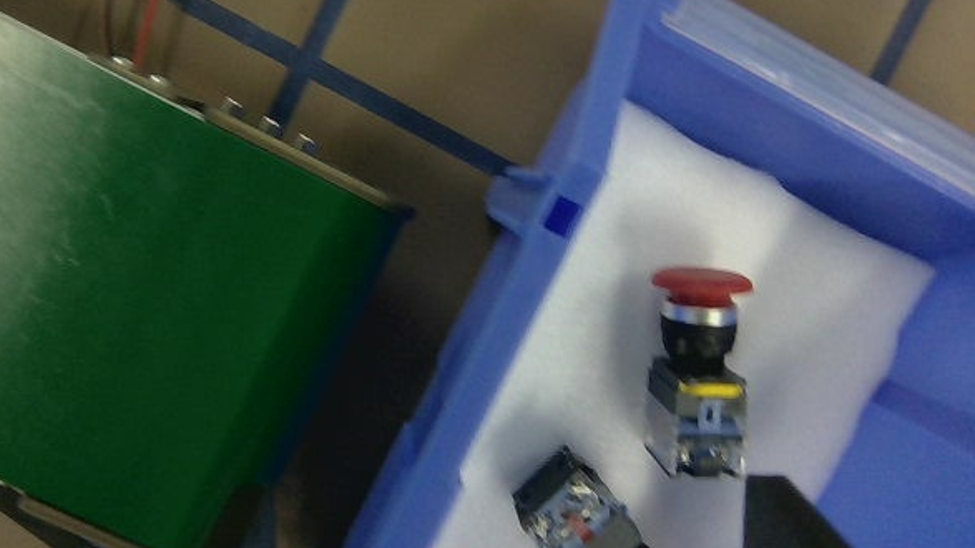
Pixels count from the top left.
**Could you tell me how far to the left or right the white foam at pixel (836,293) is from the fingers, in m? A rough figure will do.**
Approximately 0.16 meters to the right.

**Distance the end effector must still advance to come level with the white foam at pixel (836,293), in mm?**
Roughly 179 millimeters.

